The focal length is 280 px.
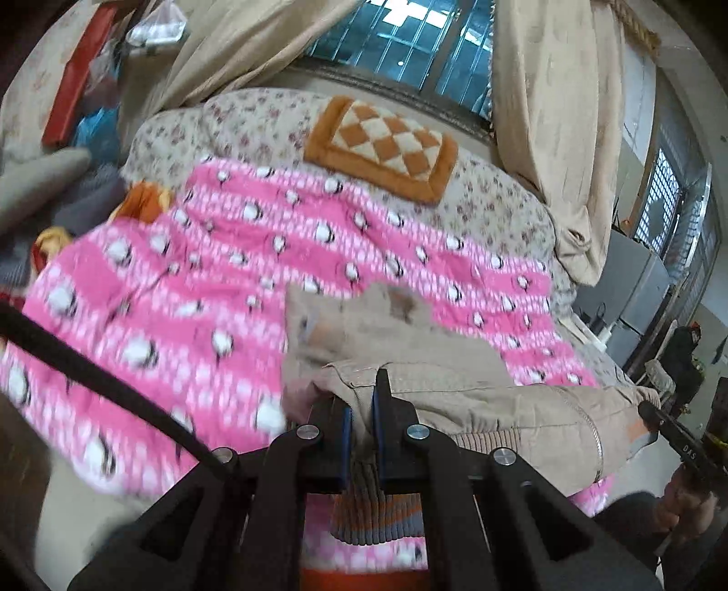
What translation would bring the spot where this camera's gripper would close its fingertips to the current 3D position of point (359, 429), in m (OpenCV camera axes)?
(-0.002, 0.012, -0.033)

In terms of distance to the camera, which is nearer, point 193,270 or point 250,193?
point 193,270

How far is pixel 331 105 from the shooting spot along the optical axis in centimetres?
63.9

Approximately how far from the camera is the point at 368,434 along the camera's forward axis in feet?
0.32

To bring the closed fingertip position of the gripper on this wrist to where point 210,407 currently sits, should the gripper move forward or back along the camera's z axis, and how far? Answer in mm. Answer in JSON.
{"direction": "forward", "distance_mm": 117}

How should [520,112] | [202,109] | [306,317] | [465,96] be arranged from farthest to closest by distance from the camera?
[465,96] → [520,112] → [202,109] → [306,317]

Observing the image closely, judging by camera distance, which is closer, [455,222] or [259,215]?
[259,215]

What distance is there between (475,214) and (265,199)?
1.963 feet

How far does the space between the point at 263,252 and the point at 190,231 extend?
0.600 feet

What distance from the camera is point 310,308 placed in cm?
42.5

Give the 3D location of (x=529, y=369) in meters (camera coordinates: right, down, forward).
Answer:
(0.428, 0.168, 0.620)

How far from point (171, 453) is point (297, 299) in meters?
0.31

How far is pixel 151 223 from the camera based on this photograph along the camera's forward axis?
422 millimetres

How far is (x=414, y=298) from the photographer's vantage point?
65.0 cm

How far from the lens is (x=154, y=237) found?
1.344 feet

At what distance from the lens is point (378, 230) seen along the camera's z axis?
671 millimetres

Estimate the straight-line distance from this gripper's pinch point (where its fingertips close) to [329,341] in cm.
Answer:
24.0

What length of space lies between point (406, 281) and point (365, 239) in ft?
0.48

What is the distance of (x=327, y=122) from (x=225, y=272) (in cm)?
48.0

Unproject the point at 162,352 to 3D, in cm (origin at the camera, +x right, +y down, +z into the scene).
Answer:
(-23.8, 5.6, 26.3)

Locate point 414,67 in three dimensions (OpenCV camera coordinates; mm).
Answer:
(225, -1071, 904)

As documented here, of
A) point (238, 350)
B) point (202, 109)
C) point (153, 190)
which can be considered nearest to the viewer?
point (238, 350)

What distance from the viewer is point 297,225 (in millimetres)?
639

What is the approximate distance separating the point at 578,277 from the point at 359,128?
37.55 inches

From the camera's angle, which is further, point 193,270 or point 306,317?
point 193,270

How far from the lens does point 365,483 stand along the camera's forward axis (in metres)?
0.09

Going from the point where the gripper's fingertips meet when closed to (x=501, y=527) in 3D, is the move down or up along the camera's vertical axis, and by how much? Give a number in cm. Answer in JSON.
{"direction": "down", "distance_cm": 2.2}
